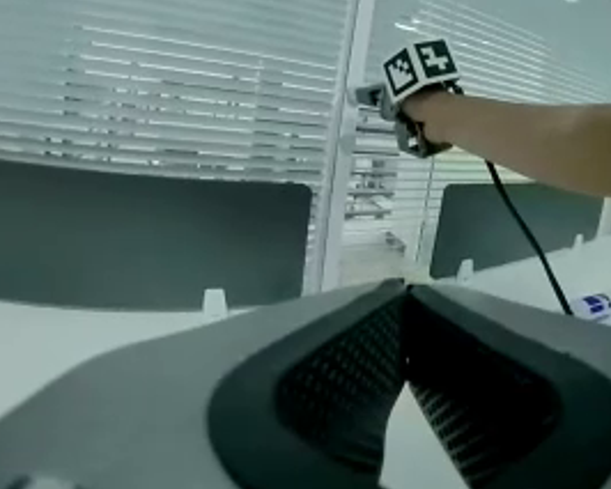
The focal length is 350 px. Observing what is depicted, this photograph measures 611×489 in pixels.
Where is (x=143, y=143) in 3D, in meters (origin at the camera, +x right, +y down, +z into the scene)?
(-0.267, -0.146, 0.550)

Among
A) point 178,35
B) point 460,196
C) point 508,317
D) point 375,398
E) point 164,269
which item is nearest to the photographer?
point 508,317

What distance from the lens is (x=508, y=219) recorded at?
81.9 centimetres

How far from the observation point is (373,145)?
659 millimetres

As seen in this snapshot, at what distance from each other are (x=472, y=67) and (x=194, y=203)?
64.9cm

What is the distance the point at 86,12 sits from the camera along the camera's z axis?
44.0 cm

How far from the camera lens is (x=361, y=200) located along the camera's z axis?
2.303 feet

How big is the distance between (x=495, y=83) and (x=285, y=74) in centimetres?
51.7

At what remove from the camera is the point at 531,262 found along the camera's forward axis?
890mm

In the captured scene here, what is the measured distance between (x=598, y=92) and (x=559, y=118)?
3.014 ft

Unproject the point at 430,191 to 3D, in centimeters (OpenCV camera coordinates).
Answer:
(27.4, -10.8, 73.8)

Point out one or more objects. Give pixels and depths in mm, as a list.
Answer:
- small bottle (596, 306): 597 mm

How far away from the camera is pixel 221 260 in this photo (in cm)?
63.9

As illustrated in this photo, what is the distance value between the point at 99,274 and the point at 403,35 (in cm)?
70.9

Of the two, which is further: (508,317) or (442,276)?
(442,276)

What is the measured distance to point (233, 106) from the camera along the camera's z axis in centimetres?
56.4

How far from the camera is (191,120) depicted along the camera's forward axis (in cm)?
55.7

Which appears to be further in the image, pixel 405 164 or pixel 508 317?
pixel 405 164
